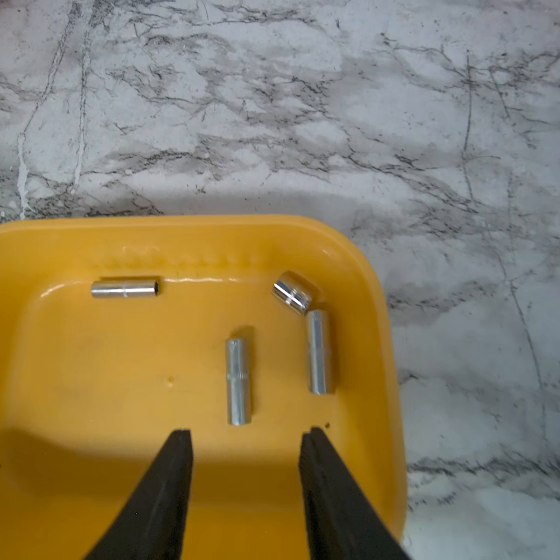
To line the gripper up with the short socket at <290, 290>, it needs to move 0.03 meters right.
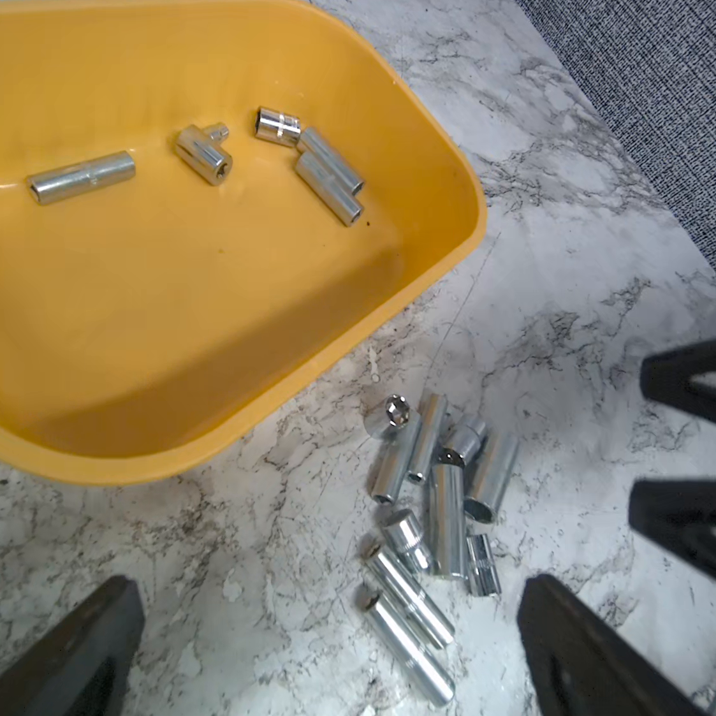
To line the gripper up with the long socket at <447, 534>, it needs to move 0.06 meters right.
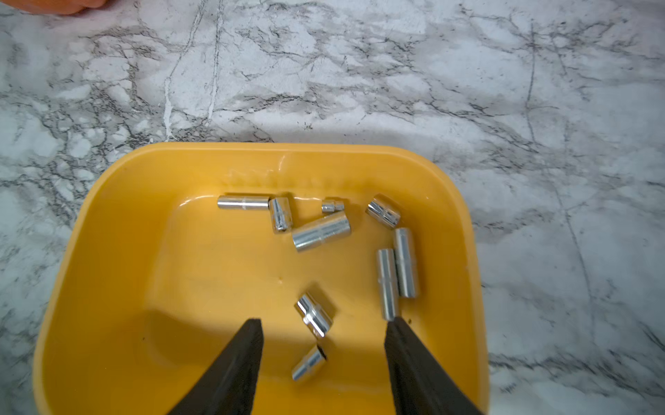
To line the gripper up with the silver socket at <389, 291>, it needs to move 0.05 meters right.
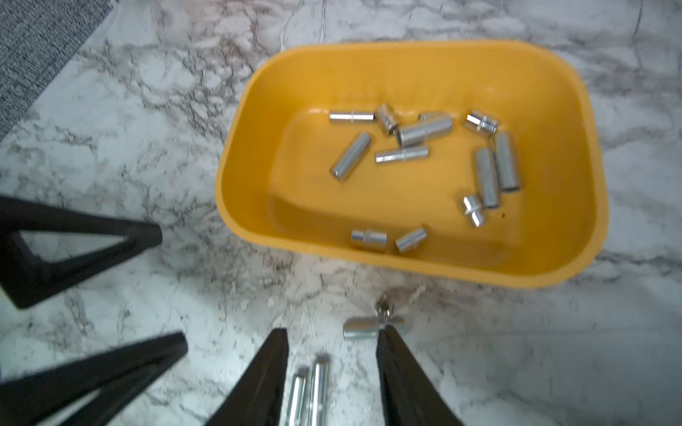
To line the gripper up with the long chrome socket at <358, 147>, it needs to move 0.02 meters right.
